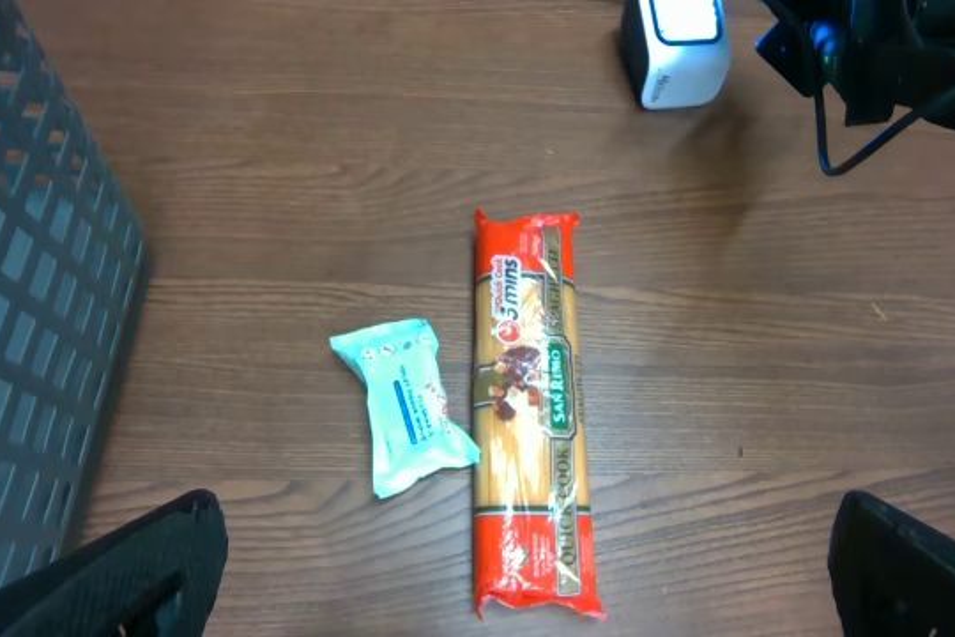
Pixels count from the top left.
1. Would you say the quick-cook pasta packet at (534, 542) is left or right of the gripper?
right
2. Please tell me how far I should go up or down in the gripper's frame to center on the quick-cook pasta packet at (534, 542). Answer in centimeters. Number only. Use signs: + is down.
23.2
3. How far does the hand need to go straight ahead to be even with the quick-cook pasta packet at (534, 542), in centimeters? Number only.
21.0
